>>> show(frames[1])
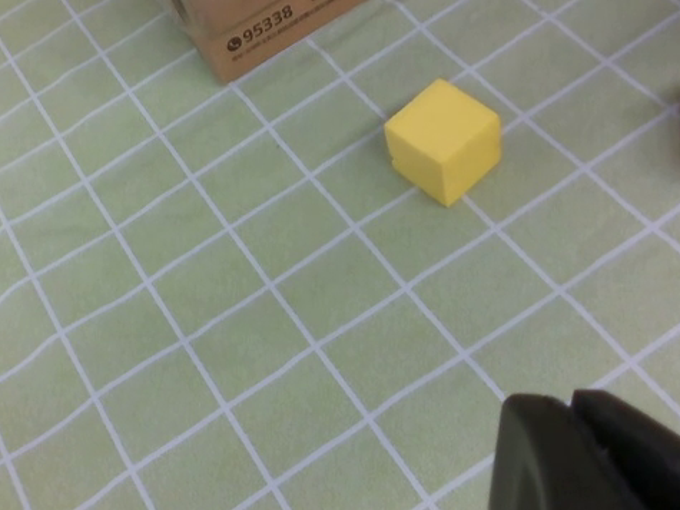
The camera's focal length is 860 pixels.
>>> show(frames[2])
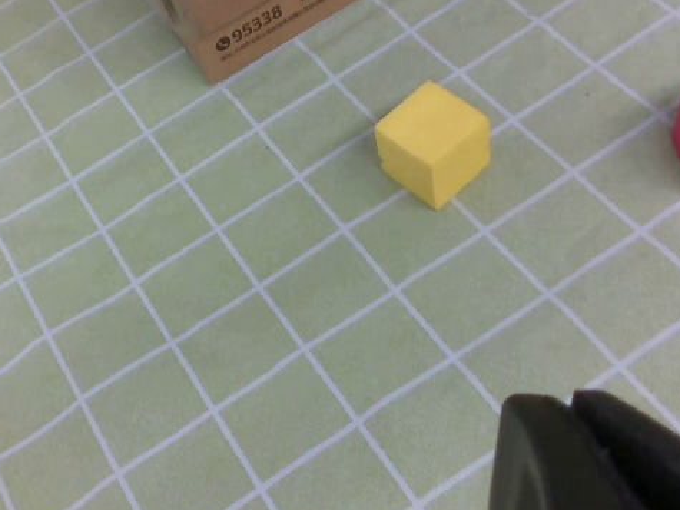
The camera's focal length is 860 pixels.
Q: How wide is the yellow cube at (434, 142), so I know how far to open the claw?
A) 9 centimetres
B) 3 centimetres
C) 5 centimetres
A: C
